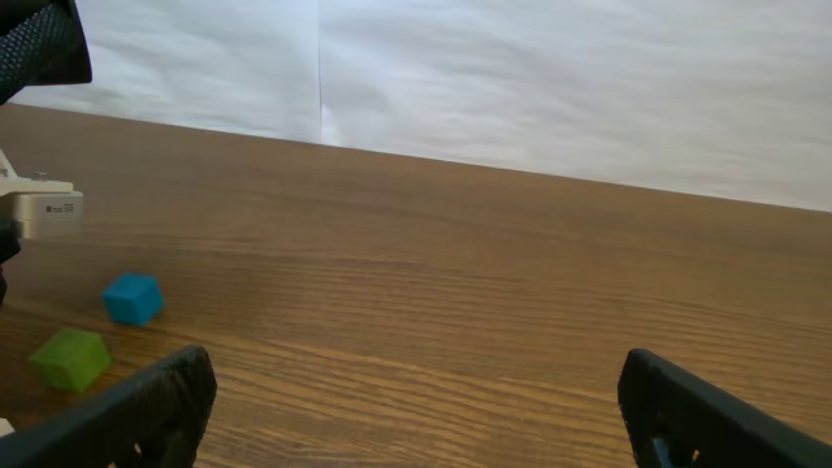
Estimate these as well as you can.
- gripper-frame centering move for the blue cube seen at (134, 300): 21 centimeters left; 11 centimeters down
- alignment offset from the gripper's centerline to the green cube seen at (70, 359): 21 centimeters left; 11 centimeters down
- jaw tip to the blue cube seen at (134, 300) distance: 30 centimeters
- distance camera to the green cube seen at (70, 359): 26 centimeters
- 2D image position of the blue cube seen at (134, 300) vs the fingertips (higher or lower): higher
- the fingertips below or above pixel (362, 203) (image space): below
